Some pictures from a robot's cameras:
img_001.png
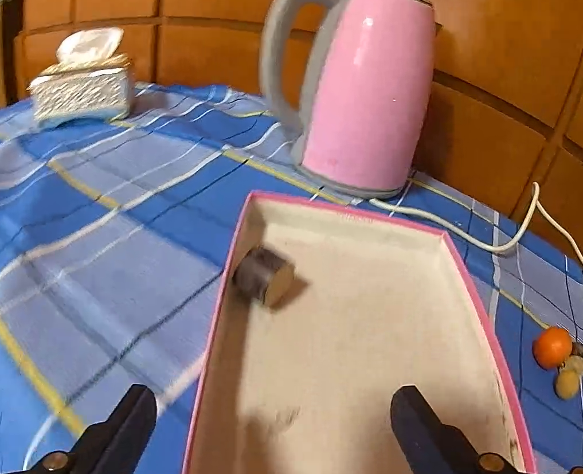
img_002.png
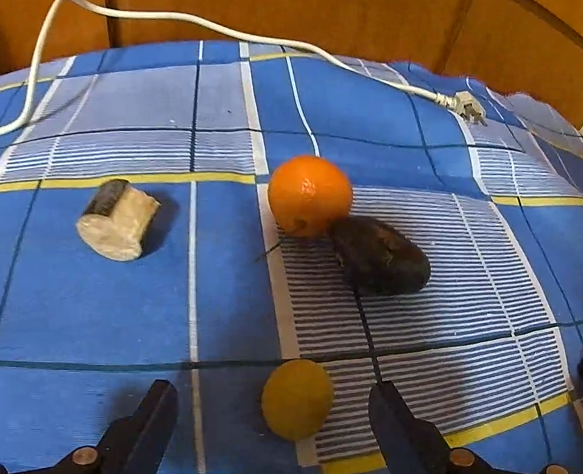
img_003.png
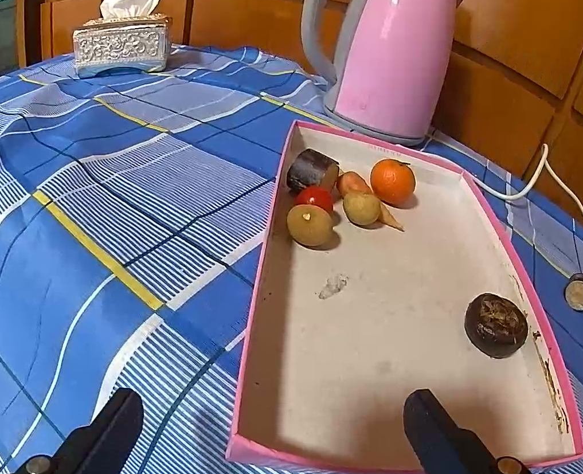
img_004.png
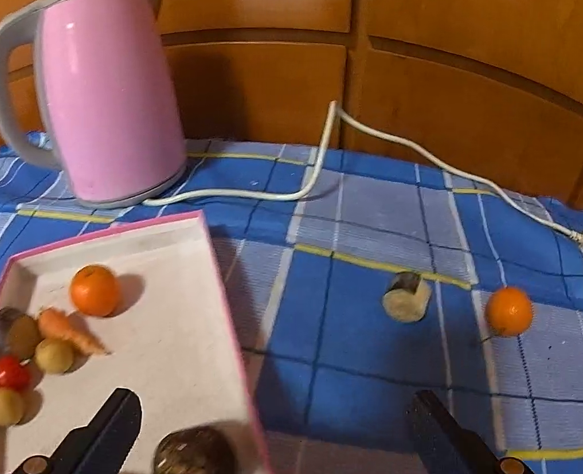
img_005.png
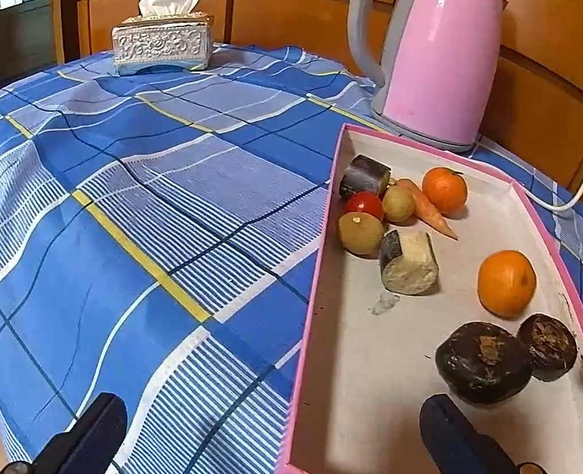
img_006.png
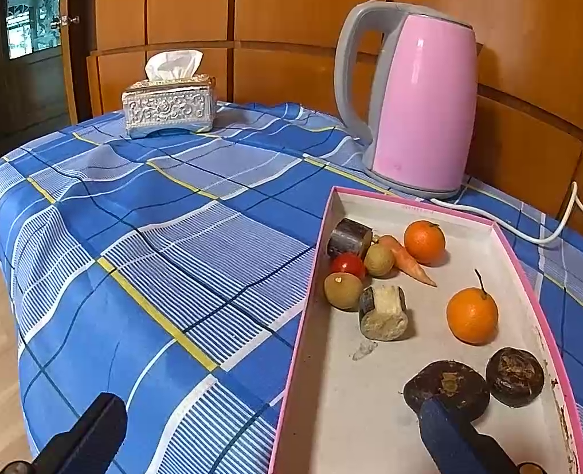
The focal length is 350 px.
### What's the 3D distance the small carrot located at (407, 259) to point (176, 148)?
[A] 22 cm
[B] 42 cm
B

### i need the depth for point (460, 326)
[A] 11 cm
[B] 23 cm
B

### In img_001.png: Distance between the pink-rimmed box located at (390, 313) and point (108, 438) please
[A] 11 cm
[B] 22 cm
B

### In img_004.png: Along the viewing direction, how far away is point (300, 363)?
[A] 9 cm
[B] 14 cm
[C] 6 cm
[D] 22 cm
D

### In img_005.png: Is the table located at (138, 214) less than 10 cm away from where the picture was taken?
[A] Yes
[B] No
B

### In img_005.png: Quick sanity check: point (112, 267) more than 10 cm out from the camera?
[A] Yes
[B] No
A

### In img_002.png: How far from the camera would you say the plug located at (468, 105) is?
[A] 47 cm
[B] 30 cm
B

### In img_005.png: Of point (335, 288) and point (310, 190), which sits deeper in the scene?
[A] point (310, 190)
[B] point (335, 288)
A

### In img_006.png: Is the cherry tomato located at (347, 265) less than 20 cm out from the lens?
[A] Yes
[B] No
B

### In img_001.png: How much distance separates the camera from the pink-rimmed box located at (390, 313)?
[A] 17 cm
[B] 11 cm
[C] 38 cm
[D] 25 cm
D

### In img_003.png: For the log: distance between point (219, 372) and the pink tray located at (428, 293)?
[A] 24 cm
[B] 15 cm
B

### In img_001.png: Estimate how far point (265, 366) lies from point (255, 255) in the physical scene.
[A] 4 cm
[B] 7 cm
B

